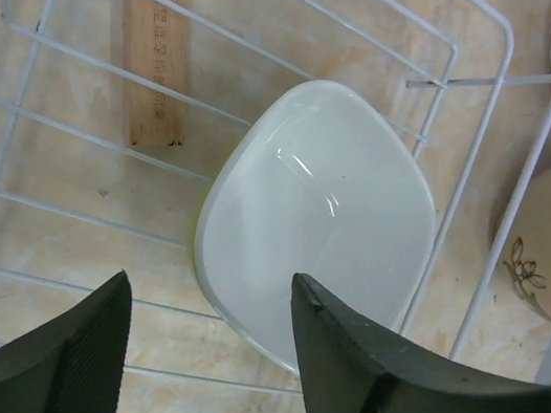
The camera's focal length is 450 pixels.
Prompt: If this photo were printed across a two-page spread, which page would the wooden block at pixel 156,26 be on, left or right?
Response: Left.

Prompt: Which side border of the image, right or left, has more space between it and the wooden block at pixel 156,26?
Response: Right.

